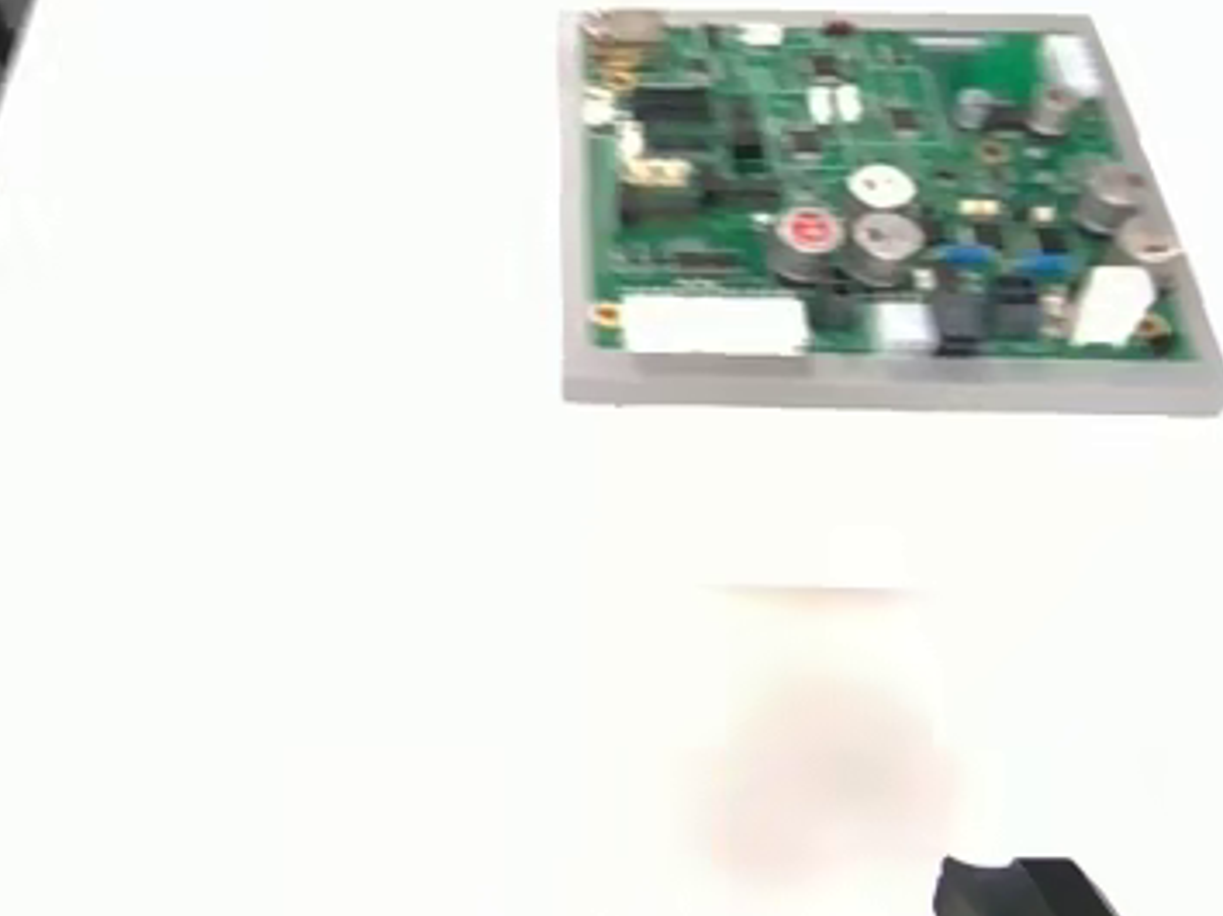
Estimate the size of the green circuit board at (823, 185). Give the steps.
Real span: about 17.8 cm
Edge pixels: (585, 180), (1151, 194)
Span in pixels = sqrt((1151 - 585)^2 + (194 - 180)^2) = 566 px
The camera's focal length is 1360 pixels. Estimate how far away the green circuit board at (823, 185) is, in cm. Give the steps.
Distance = focal length * real span / span in pixels = 1360 * 17.8 / 566 = 42.8 cm
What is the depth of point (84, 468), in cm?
55.8
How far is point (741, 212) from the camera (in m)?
0.435
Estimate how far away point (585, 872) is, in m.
0.458
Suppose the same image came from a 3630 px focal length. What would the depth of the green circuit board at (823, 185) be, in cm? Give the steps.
Distance = focal length * real span / span in pixels = 3630 * 17.8 / 566 = 114.2 cm
